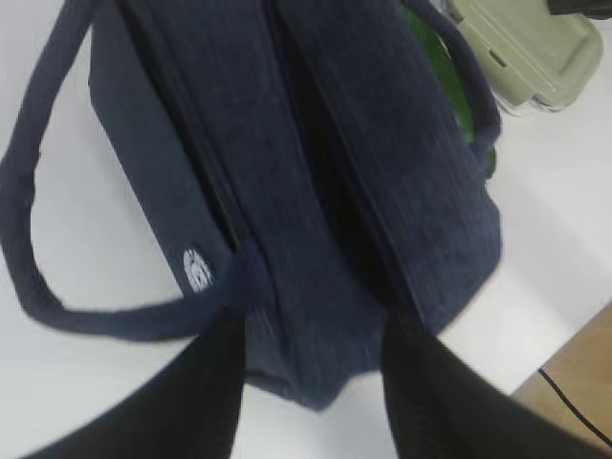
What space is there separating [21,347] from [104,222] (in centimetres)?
9.4

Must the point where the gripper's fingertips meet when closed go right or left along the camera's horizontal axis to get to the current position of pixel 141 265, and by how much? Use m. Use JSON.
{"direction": "left", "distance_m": 0.119}

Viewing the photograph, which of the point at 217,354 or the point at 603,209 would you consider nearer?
the point at 217,354

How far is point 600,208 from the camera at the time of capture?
1.528 ft

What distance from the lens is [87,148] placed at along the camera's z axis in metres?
0.341

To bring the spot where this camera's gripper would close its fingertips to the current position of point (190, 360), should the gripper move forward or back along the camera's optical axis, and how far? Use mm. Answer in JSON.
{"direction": "back", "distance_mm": 31}

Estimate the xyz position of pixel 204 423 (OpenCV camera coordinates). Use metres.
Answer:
(-0.017, 0.034, 0.078)

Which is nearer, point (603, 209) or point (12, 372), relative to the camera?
point (12, 372)

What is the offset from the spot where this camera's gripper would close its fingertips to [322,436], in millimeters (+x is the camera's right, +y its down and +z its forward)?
(9, 125, 223)

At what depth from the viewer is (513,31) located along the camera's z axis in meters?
0.342

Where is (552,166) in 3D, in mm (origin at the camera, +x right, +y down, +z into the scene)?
(239, -46, 461)

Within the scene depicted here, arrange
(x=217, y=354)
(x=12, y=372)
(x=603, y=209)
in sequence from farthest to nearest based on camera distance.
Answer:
(x=603, y=209), (x=12, y=372), (x=217, y=354)

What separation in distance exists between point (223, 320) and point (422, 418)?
46 millimetres

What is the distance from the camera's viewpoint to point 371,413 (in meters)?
0.357

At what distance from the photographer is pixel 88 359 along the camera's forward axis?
0.311m

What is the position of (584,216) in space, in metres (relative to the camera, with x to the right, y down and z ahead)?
(0.269, 0.002, 0.458)

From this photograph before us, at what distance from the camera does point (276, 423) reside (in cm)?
33.5

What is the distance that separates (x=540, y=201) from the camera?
44.8cm

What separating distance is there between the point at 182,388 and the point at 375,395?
310mm

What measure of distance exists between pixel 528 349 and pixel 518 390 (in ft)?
0.117

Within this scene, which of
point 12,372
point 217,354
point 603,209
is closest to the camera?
point 217,354

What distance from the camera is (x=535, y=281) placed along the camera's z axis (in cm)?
42.7

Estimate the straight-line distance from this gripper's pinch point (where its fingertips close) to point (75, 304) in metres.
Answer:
0.252

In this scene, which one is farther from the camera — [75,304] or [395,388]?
[75,304]

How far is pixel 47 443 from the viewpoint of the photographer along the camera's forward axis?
11.57 inches

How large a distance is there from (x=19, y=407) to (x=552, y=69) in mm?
426

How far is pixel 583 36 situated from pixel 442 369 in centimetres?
37.2
